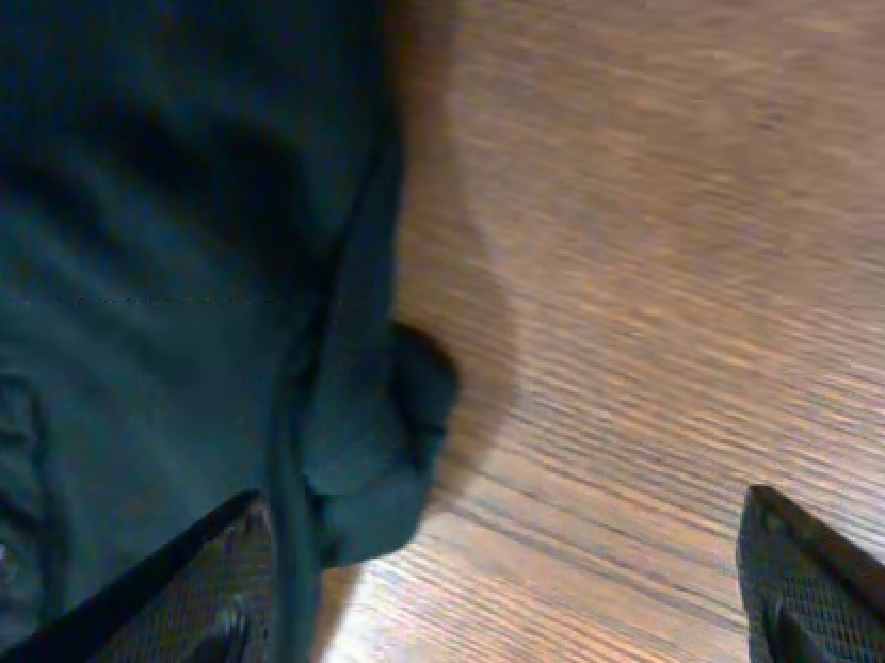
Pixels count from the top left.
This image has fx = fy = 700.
The black garment located at (118, 352) lies roughly 11.4 cm from the fingertips.
